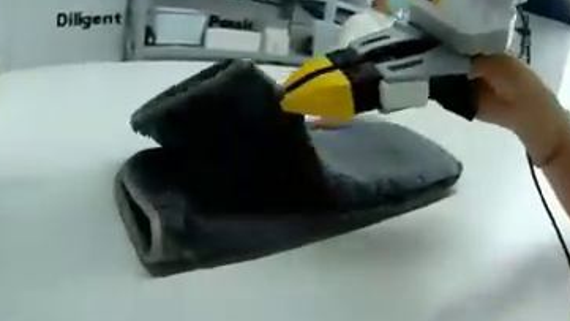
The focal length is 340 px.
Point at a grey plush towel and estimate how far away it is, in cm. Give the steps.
Location: (240, 182)
Opposite edges: (255, 66), (305, 242)
Apparent size = √((305 - 255)² + (242 - 66)²) = 183 px
Real size ≈ 12.4 cm
Distance from the camera = focal length × real size / apparent size = 340 × 12.4 / 183 = 23.0 cm
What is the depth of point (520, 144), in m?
0.817
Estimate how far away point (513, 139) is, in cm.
87.2
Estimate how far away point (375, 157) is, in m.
0.316
